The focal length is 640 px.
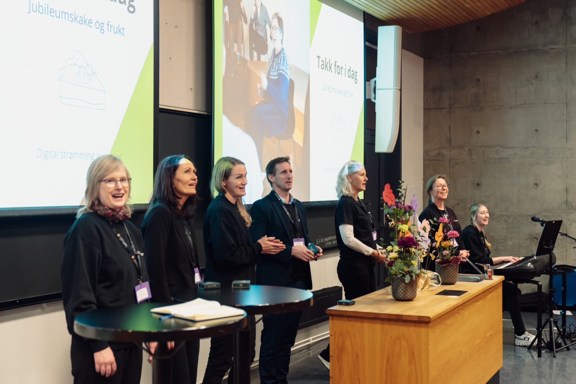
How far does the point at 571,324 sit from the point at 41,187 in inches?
202

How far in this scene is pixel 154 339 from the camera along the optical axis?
177 cm

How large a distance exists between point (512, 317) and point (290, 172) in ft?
10.1

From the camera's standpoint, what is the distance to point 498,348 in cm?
455

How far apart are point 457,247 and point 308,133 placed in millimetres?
1769

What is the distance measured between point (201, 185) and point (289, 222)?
799mm

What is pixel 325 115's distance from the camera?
6.03 m

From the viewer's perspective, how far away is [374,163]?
7793mm

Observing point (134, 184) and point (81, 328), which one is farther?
point (134, 184)

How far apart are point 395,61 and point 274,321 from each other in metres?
3.87

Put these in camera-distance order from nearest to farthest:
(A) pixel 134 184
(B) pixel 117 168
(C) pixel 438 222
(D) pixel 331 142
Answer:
(B) pixel 117 168, (A) pixel 134 184, (C) pixel 438 222, (D) pixel 331 142

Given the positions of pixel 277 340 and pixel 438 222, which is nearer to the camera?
pixel 277 340

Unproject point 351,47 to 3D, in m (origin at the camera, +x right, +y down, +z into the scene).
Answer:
(0.66, -1.49, 6.56)

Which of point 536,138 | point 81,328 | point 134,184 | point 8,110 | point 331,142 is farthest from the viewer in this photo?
point 536,138

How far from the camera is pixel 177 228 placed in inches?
113

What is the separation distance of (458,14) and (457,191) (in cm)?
246

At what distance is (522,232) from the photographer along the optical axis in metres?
8.30

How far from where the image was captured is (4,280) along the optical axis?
3.06 m

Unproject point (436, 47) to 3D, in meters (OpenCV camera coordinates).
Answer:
(2.07, -2.00, 8.82)

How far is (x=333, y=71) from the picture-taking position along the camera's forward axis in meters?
6.19

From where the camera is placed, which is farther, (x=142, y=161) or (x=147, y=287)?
(x=142, y=161)

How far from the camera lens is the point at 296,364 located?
5267 millimetres

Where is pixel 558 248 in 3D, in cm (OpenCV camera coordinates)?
(349, 72, 822)
